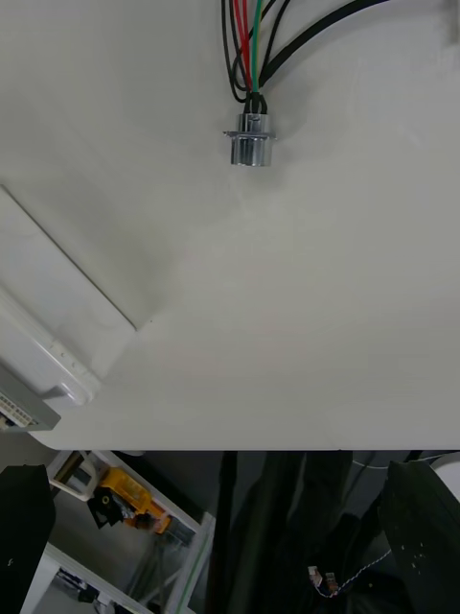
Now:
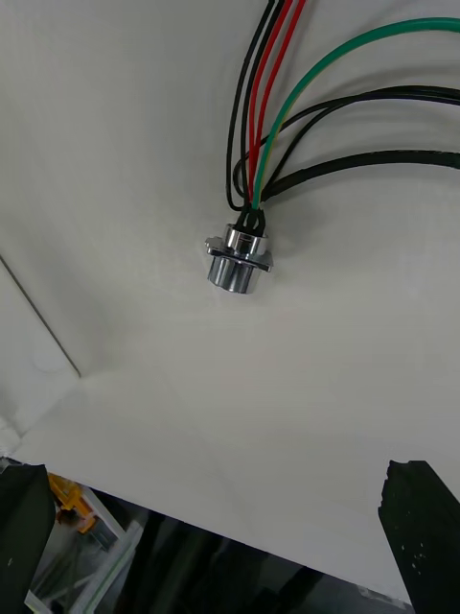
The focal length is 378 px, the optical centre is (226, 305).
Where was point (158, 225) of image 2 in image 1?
[178, 147]
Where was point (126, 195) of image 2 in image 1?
[147, 128]
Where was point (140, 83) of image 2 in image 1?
[141, 21]
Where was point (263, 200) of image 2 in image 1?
[260, 85]
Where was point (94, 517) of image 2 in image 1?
[168, 517]
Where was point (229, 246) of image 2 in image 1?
[243, 130]
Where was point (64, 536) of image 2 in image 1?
[144, 540]
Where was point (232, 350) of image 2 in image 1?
[263, 245]
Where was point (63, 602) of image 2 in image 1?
[158, 601]
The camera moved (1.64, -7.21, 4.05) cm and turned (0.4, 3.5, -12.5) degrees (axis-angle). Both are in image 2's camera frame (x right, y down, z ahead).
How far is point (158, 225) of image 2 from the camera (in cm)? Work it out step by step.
Match in image 1: (178, 147)
Lens distortion: small
Without the rotation = (178, 147) rotated by (-0.4, -3.5, 12.5) degrees = (190, 140)
Disparity in y = 140 - 225 = -85 px
Pixels from centre = 140 - 305 = -165 px
Depth = (focal length · move down - pixels from centre · move ahead) / disparity = (378 · (-7.21) - (-165) · 4.05) / (-85) = (-2725.38 - (-668.25)) / (-85) = -2057.13 / (-85) = 24.2 cm
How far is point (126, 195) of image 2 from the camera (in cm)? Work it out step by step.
Match in image 1: (147, 128)
Lens distortion: small
Without the rotation = (147, 128) rotated by (-0.4, -3.5, 12.5) degrees = (164, 114)
Disparity in y = 114 - 195 = -81 px
Pixels from centre = 114 - 305 = -191 px
Depth = (focal length · move down - pixels from centre · move ahead) / disparity = (378 · (-7.21) - (-191) · 4.05) / (-81) = (-2725.38 - (-773.55)) / (-81) = -1951.83 / (-81) = 24.1 cm
